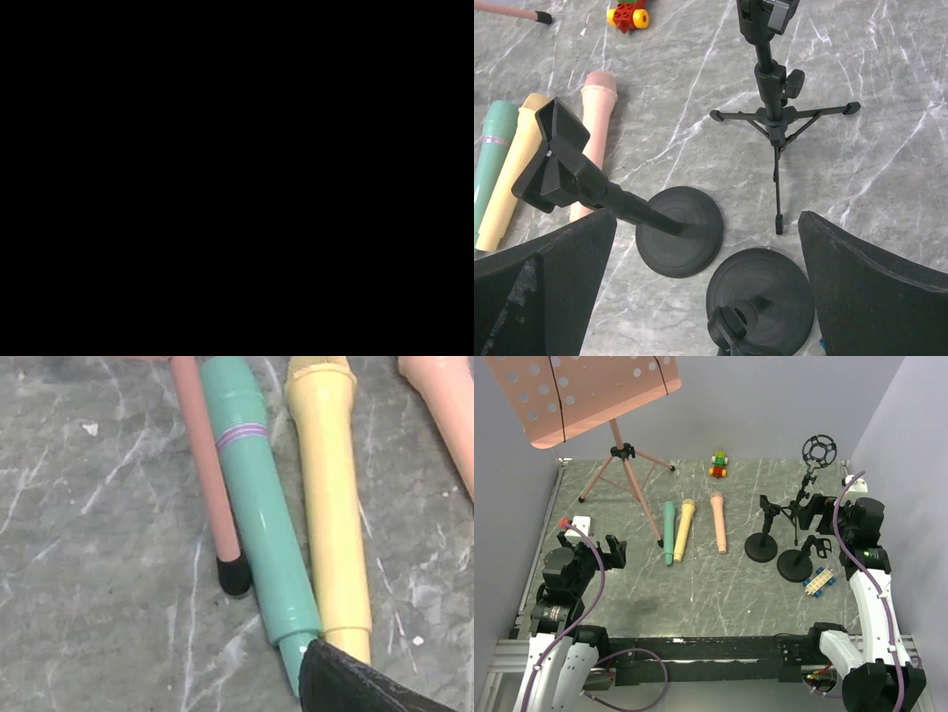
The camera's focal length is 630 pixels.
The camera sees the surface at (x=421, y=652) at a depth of 16.4 in.
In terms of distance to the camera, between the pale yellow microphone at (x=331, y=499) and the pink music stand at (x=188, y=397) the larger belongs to the pale yellow microphone.
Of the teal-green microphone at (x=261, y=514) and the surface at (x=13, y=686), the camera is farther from the teal-green microphone at (x=261, y=514).
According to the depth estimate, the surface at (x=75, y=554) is 15.3 in from the camera.
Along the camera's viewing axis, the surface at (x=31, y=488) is 15.9 in out.
